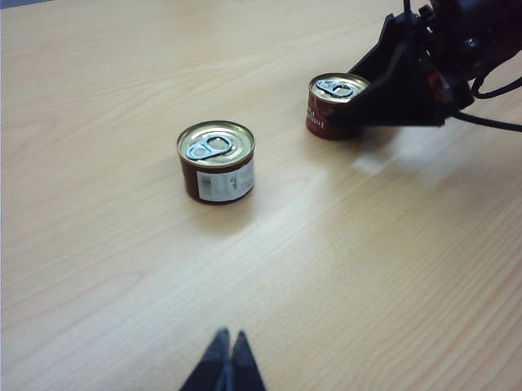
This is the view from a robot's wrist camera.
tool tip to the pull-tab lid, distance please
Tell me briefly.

The pull-tab lid sits 16.7 cm from the gripper's fingertips.

